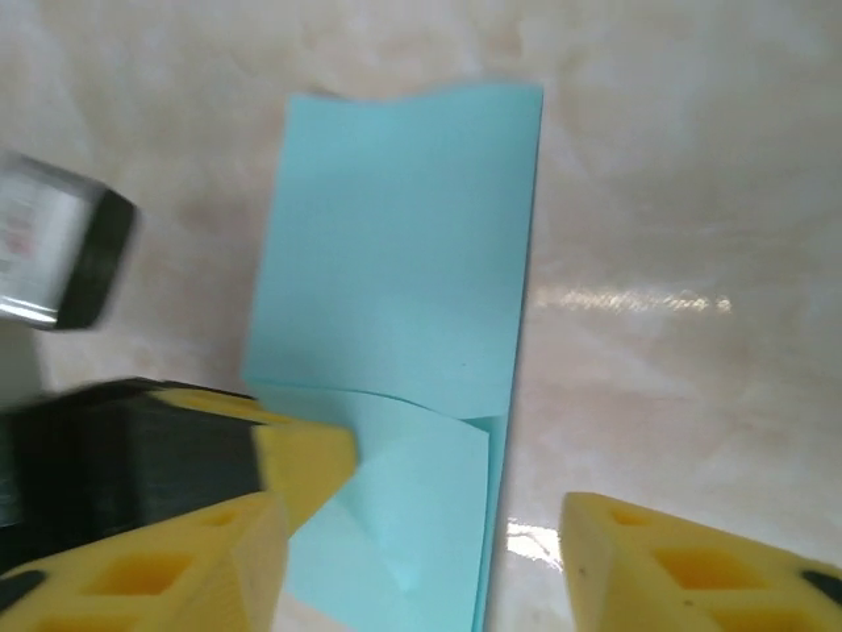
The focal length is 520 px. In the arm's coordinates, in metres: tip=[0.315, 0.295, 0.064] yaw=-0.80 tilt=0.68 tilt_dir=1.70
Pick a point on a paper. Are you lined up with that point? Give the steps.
Paper: at (390, 292)
Going straight down, the gripper lands at: (545, 433)
Offset right in the image ≈ -0.053 m
Offset up in the image ≈ 0.040 m
Image right, in the arm's axes = (cos(yaw), sin(yaw)) = (cos(-0.80), sin(-0.80)) = (0.697, -0.717)
Image up, in the arm's axes = (-sin(yaw), cos(yaw)) = (0.717, 0.697)
Move = offset right * image right + offset up * image up = -0.053 * (0.697, -0.717) + 0.040 * (0.717, 0.697) = (-0.008, 0.066) m
Target = tip + move = (0.315, 0.295) + (-0.008, 0.066) = (0.307, 0.361) m
Distance to move = sqrt((-0.008)^2 + 0.066^2) = 0.066 m
Lined up (within 0.02 m)? 0.066 >= 0.02, so no
